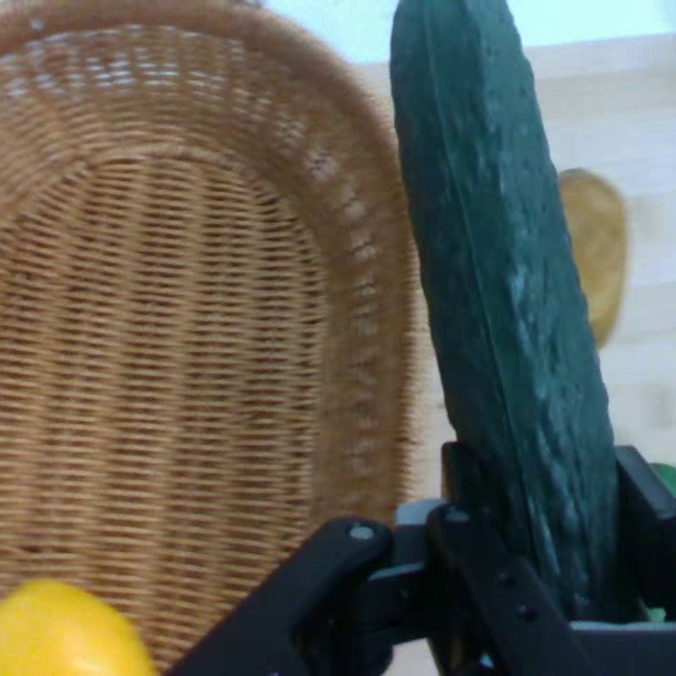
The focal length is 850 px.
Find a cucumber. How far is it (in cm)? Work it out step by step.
Pixel: (507, 311)
Endpoints: (430, 319), (578, 286)
Span in the image = √((578 - 430)² + (319 - 286)²) = 152 px
Physical span ≈ 2.9 cm
Distance from the camera = focal length · physical span / span in the image = 850 · 2.9 / 152 = 16.2 cm
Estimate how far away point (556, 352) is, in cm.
15.2
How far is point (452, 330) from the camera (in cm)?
15.7
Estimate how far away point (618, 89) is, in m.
0.454
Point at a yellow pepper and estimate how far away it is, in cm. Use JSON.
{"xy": [49, 631], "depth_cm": 30.6}
